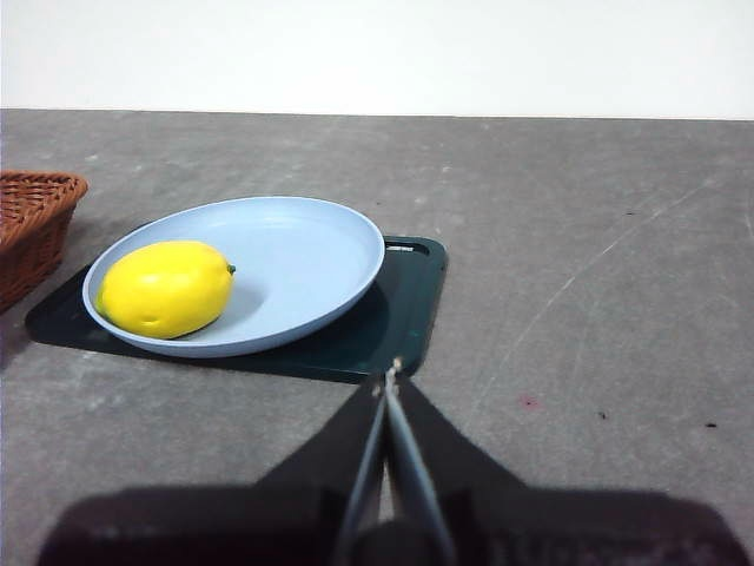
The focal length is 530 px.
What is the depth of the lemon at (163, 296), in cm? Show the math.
Physical span ≈ 5.8 cm
Edges: (163, 242), (163, 339)
Span in pixels = 339 - 242 = 97 px
Distance = focal length · physical span / span in pixels = 530 · 5.8 / 97 = 31.7 cm
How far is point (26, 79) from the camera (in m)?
0.81
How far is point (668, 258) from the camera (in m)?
0.40
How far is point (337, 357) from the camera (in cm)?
31.4
